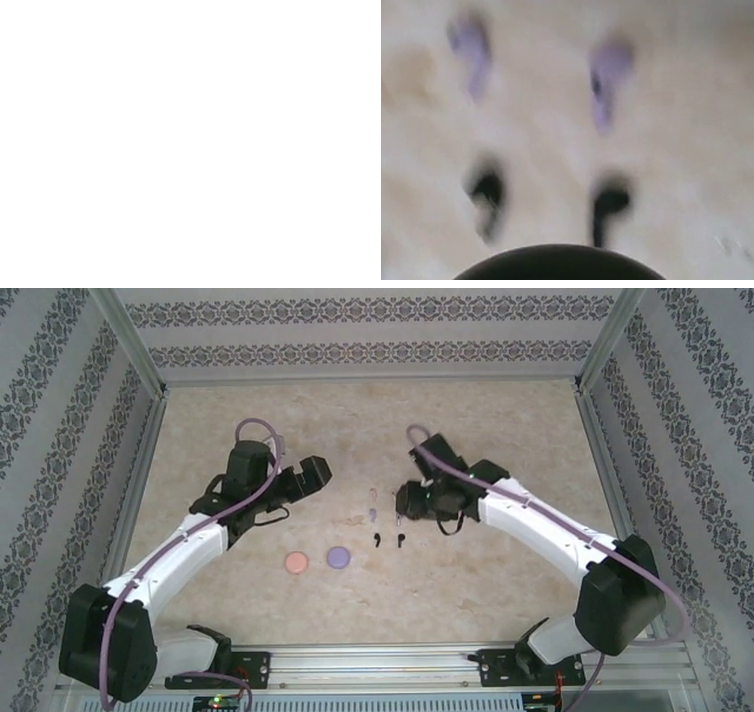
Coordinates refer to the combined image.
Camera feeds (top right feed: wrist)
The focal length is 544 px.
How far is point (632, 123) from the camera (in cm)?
21.7
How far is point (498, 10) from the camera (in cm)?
23.1
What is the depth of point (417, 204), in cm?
25.0
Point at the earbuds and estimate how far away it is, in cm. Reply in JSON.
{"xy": [472, 47], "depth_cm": 22.7}
